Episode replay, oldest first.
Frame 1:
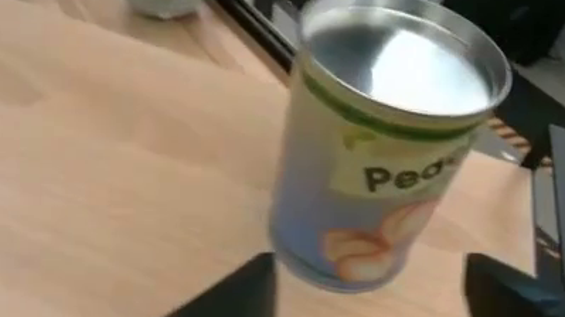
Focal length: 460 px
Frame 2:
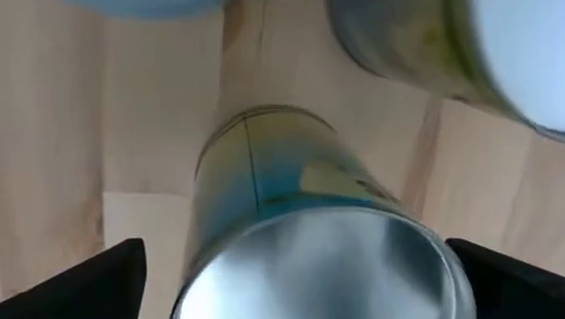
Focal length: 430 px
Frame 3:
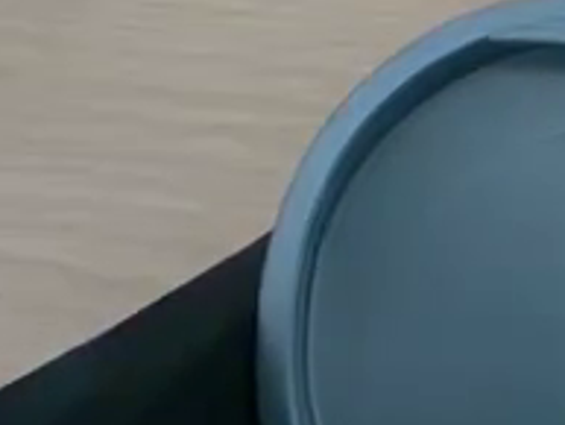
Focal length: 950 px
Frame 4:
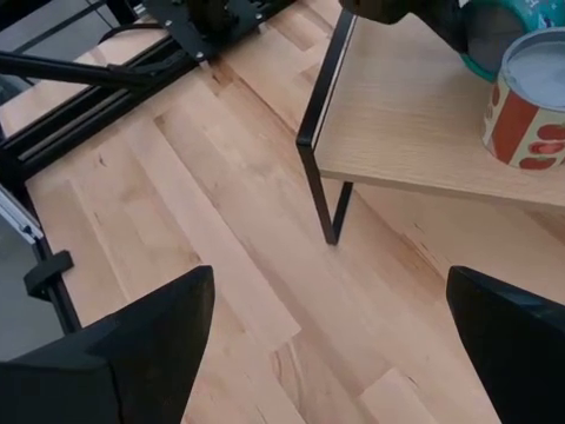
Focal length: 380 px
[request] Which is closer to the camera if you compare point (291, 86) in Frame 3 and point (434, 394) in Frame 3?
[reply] Point (291, 86) in Frame 3 and point (434, 394) in Frame 3 differ in depth, and the closer of them is point (434, 394) in Frame 3.
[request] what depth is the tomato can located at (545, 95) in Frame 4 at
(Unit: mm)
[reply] As far as I can tell, the tomato can located at (545, 95) in Frame 4 is 208 millimeters from the camera.
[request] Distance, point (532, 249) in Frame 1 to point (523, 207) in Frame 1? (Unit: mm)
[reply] Taking depth into account, point (532, 249) in Frame 1 and point (523, 207) in Frame 1 are 29 millimeters apart.
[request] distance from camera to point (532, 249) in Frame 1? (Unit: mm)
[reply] From the lens, point (532, 249) in Frame 1 is about 215 millimeters away.
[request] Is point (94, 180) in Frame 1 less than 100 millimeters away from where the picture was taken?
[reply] No.
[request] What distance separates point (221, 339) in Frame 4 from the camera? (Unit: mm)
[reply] From the lens, point (221, 339) in Frame 4 is about 390 millimeters away.
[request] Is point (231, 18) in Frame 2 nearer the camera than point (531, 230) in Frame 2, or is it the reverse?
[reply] Of the two, point (231, 18) in Frame 2 and point (531, 230) in Frame 2, the one nearest the camera is point (231, 18) in Frame 2.
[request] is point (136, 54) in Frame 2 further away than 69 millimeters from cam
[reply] Yes.
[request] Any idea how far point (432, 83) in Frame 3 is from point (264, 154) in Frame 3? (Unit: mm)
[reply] The vector from point (432, 83) in Frame 3 to point (264, 154) in Frame 3 has a length of 90 millimeters.
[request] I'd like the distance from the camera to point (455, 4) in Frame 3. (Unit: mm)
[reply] The camera's distance to point (455, 4) in Frame 3 comes out to 173 millimeters.
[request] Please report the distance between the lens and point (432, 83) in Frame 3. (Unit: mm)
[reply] Point (432, 83) in Frame 3 is at a depth of 88 millimeters.
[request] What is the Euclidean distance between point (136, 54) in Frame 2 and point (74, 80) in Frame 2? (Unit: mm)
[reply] distance from point (136, 54) in Frame 2 to point (74, 80) in Frame 2 is roughly 26 millimeters
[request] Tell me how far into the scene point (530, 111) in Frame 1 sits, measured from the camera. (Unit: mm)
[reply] Point (530, 111) in Frame 1 sits 1968 millimeters from the camera.
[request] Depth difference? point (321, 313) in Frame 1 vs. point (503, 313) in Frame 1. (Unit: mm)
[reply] Measured from the camera, point (321, 313) in Frame 1 sits behind point (503, 313) in Frame 1 by 99 millimeters.
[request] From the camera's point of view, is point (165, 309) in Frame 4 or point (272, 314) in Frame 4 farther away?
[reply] Out of point (272, 314) in Frame 4 and point (165, 309) in Frame 4, the one further from the camera is point (272, 314) in Frame 4.
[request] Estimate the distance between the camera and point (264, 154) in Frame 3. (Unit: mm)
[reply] The camera is separated from point (264, 154) in Frame 3 by 176 millimeters.
